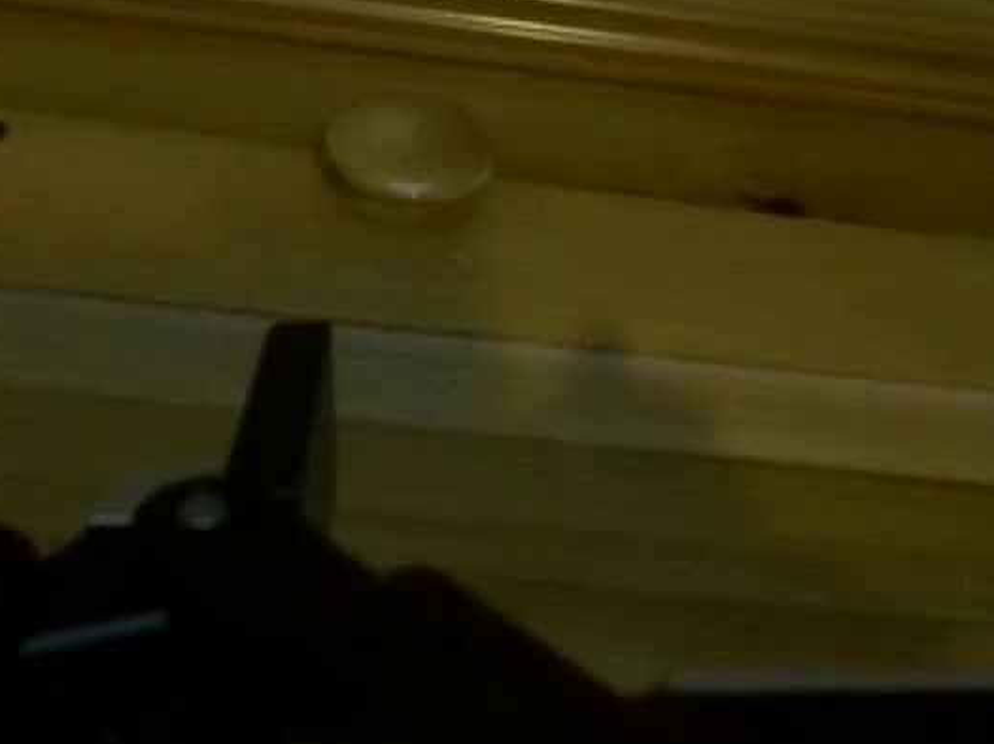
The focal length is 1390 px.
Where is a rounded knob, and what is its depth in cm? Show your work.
Location: (405, 142)
Edges: (324, 152), (492, 152)
Size in pixels = 492 - 324 = 168 px
Real size ≈ 4.5 cm
Distance from the camera = focal length · real size / size in pixels = 1390 · 4.5 / 168 = 37.2 cm
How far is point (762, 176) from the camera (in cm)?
39.8
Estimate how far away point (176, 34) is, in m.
0.410
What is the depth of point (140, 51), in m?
0.400
